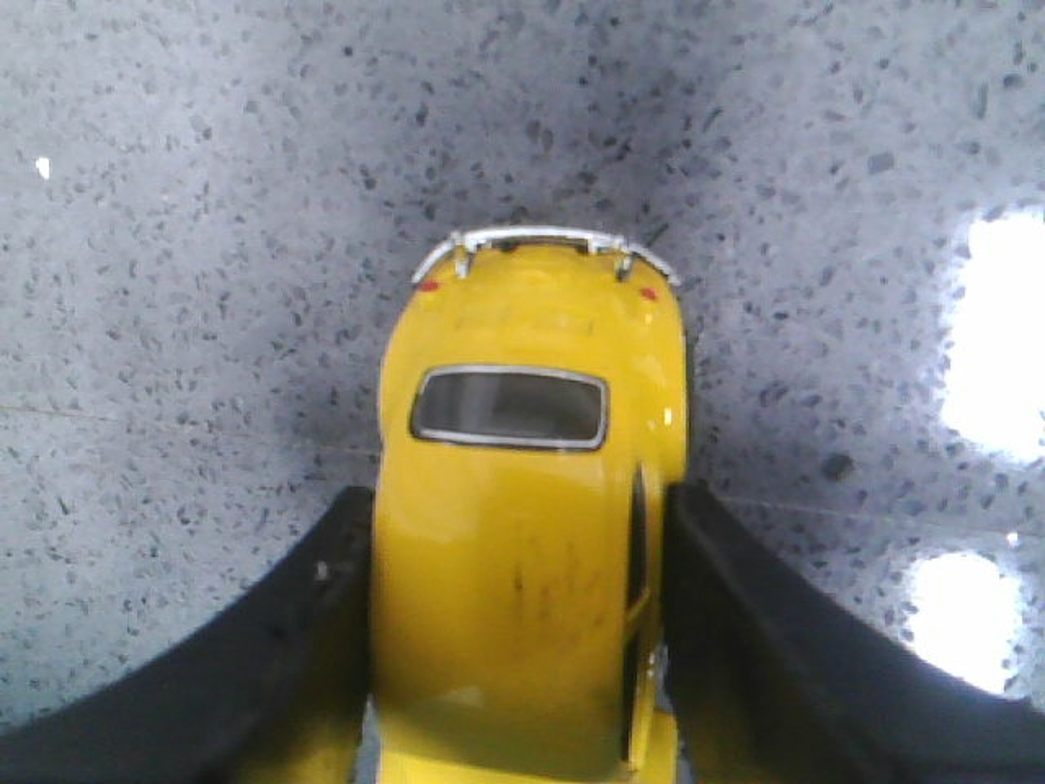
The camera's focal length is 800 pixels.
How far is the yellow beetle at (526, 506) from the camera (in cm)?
10.2
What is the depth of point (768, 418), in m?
0.123
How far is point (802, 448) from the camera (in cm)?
12.2
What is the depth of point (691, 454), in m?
0.127
